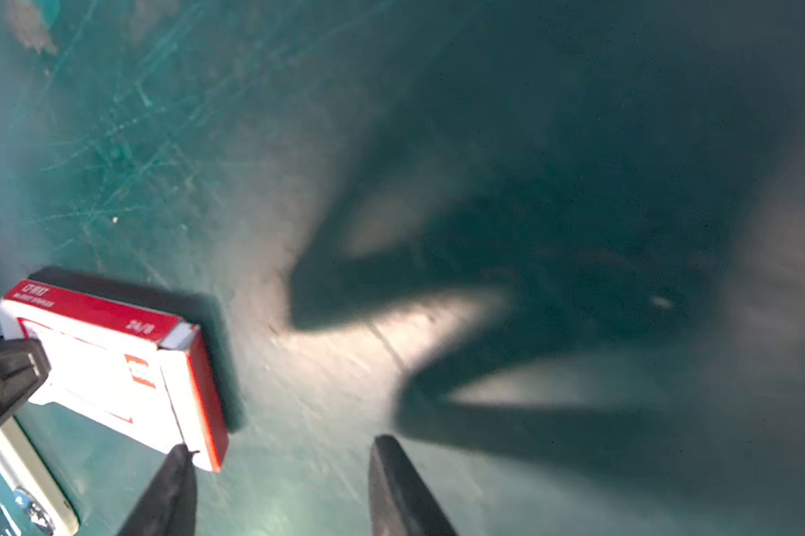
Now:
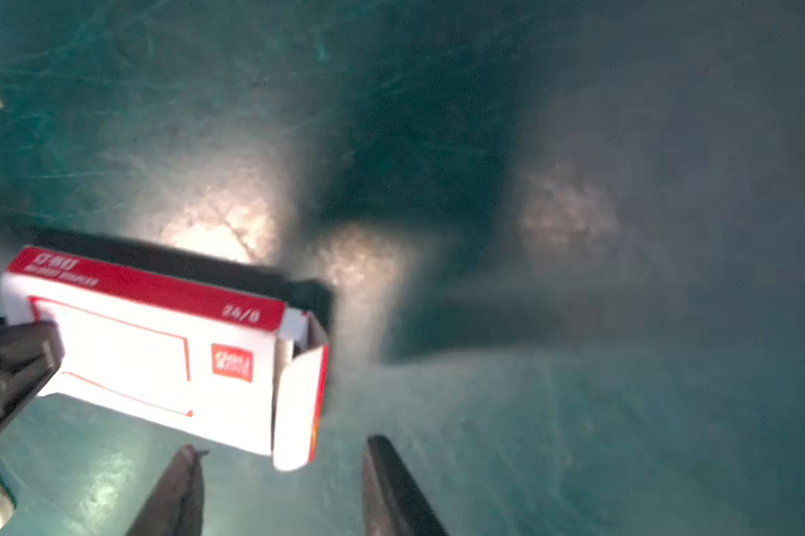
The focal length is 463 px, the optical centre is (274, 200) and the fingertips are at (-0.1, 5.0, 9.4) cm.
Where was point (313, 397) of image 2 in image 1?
[195, 401]
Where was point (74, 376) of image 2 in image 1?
[61, 388]
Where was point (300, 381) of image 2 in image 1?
[180, 385]
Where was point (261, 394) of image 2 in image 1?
[163, 399]
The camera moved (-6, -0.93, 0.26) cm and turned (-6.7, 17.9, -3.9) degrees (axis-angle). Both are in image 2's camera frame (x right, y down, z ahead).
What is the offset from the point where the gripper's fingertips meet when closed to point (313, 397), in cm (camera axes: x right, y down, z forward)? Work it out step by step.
Match in image 1: (195, 401)
Lens distortion: small
Without the rotation = (195, 401) rotated by (6.7, -17.9, 3.9) degrees = (26, 347)
Shift in x = 26 − 313 = -287 px
Pixels from centre = 26 − 274 = -248 px
Depth = (focal length × move right − pixels from centre × move ahead) ÷ shift = (463 × (-6) − (-248) × 0.26) ÷ (-287) = (-2778 − (-64.48)) ÷ (-287) = -2713.52 ÷ (-287) = 9.5 cm
Right of the camera ≈ 0.8 cm
Down from the camera ≈ 3.8 cm
From the fingertips = (right, down, depth) − fingertips = (0.8, 3.8, 9.5) − (-0.1, 5.0, 9.4) = (0.9, -1.2, 0.1) cm
Between the fingers? maybe
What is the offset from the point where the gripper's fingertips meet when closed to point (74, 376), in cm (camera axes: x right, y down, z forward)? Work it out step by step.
Match in image 1: (61, 388)
Lens distortion: small
Without the rotation = (61, 388) rotated by (6.7, -17.9, 3.9) degrees = (-150, 340)
Shift in x = -150 − 74 = -224 px
Pixels from centre = -150 − 274 = -424 px
Depth = (focal length × move right − pixels from centre × move ahead) ÷ shift = (463 × (-6) − (-424) × 0.26) ÷ (-224) = (-2778 − (-110.24)) ÷ (-224) = -2667.76 ÷ (-224) = 11.9 cm
Right of the camera ≈ -5.2 cm
Down from the camera ≈ 4.3 cm
From the fingertips = (right, down, depth) − fingertips = (-5.2, 4.3, 11.9) − (-0.1, 5.0, 9.4) = (-5.1, -0.7, 2.5) cm
Between the fingers? no
